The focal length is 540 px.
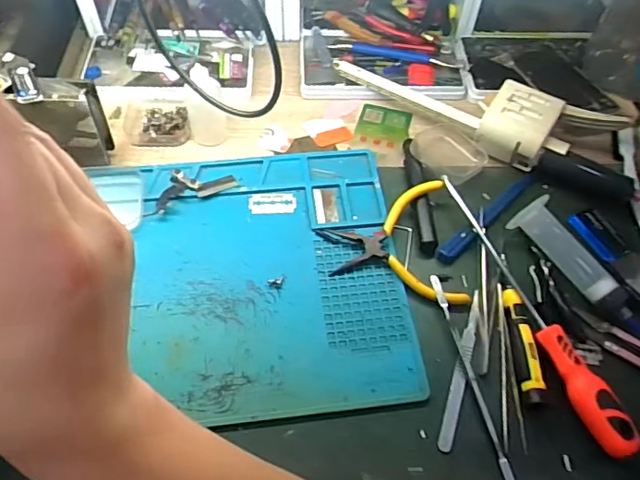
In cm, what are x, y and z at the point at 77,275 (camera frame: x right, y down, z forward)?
(-7.6, 1.1, 16.8)

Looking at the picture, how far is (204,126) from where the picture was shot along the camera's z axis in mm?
545

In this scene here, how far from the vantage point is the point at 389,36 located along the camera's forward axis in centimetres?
63.6

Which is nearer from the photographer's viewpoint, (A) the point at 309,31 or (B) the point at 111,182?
(B) the point at 111,182

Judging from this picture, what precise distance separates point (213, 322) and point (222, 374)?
0.143 ft

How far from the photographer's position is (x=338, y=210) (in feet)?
1.611

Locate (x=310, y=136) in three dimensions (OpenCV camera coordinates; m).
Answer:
(-0.009, -0.105, 0.547)

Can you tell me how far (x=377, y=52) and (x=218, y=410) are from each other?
1.380 feet

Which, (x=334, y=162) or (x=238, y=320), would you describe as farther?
(x=334, y=162)

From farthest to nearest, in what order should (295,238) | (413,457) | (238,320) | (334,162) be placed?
(334,162) → (295,238) → (238,320) → (413,457)

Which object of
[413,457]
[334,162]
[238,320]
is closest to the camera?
[413,457]

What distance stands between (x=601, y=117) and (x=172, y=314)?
44.9cm

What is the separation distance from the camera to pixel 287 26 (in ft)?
2.021

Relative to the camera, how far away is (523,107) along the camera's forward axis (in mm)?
510

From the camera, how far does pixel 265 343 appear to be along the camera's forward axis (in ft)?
1.362

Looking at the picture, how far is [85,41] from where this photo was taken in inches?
23.98

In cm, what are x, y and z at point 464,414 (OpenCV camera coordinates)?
(10.3, 12.4, 38.6)

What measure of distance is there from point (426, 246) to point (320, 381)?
0.152m

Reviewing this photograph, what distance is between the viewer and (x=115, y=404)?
0.203 meters

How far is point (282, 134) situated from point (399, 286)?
0.683 ft

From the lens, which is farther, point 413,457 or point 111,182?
point 111,182

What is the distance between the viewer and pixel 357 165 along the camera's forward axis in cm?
51.7

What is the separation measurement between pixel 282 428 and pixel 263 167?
0.791 ft
